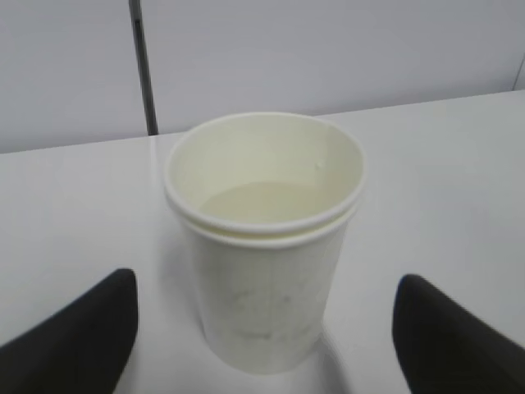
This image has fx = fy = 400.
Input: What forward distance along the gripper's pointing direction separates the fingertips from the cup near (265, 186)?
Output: roughly 0.07 m
